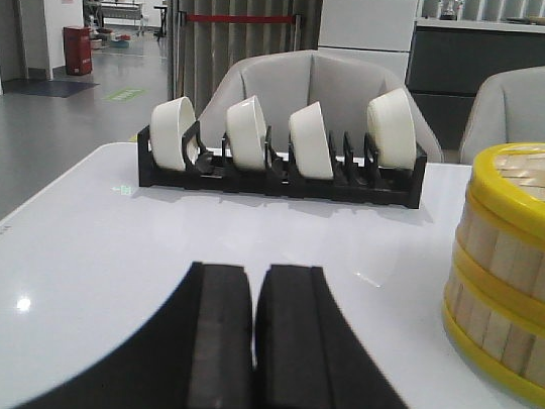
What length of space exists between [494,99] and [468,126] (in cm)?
8.5

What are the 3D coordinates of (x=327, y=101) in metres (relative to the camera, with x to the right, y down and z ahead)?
(0.115, -0.215, 1.032)

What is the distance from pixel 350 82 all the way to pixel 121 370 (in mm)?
1000

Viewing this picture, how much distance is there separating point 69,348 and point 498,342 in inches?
13.02

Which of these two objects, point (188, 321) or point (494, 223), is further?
point (494, 223)

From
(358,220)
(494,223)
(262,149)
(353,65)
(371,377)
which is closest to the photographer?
(371,377)

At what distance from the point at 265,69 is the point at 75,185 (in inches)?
19.26

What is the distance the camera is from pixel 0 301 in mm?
443

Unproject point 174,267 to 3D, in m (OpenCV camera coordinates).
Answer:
(-0.103, 0.065, 0.518)

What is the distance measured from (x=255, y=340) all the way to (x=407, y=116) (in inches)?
24.31

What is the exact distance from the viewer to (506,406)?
371 mm

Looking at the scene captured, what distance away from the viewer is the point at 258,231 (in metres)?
0.609

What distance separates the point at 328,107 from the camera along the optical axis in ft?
3.384

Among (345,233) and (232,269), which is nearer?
(232,269)

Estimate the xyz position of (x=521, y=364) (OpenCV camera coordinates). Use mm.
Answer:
(180, 115, 372)

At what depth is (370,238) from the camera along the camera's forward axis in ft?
2.006

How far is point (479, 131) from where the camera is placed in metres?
0.995

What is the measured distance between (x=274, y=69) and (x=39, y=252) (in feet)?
2.139

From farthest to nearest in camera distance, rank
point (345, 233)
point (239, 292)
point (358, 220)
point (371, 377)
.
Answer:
point (358, 220)
point (345, 233)
point (239, 292)
point (371, 377)

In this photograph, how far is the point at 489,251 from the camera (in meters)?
0.384

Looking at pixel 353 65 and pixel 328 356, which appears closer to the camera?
pixel 328 356

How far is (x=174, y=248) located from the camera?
1.817ft

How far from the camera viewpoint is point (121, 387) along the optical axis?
7.2cm
